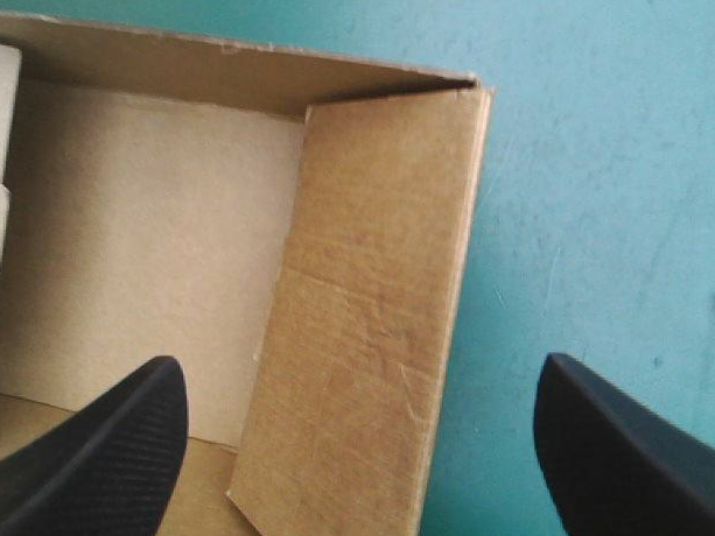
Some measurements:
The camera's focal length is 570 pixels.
- viewer distance to pixel (43,420): 0.290 meters.
- camera-to-pixel (640,375) distance: 0.273 meters.
- d(pixel (96,204), pixel (545,78)): 0.237 meters.
- camera distance difference pixel (118,127) vs pixel (635,438): 0.212 meters.
- pixel (43,420) ↔ pixel (635,438) distance: 0.287 meters.
- pixel (640,375) / pixel (701,427) distance: 0.034 meters.
- pixel (701,427) z-depth: 0.270 meters.
- depth to pixel (96,204): 0.303 meters.
